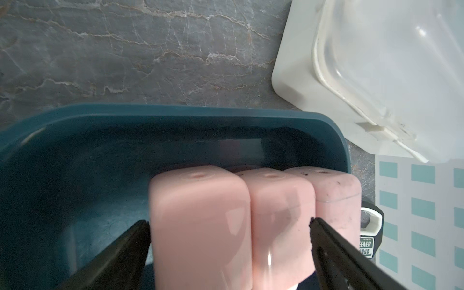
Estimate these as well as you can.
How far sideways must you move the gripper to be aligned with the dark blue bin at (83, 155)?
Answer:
Left: 10.7 cm.
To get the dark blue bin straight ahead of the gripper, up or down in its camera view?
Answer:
Up.
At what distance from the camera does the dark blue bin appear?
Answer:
Roughly 11.8 cm.
